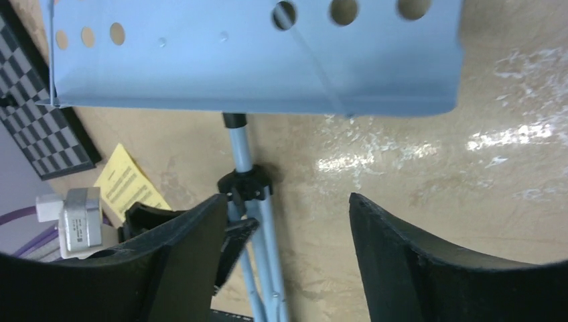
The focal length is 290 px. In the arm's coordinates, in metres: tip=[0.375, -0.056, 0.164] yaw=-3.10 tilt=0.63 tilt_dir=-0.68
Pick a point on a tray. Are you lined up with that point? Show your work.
Tray: at (254, 57)
Spot straight below the gripper: (367, 133)
Gap right in the picture ≈ -0.088 m
Gap up in the picture ≈ 0.069 m
Picture right, in the arm's axes = (cos(yaw), sin(yaw)) = (cos(-3.10), sin(-3.10)) = (-0.999, -0.042)
Picture up, in the arm's axes = (-sin(yaw), cos(yaw)) = (0.042, -0.999)
Move = gap right × picture right + gap up × picture up = -0.088 × (-0.999, -0.042) + 0.069 × (0.042, -0.999) = (0.091, -0.065) m
New position = tip + move = (0.375, -0.056) + (0.091, -0.065) = (0.466, -0.121) m
Distance to move = √(0.091² + (-0.065)²) = 0.112 m
Lined up (within 0.02 m)? 0.112 ≥ 0.02, so no
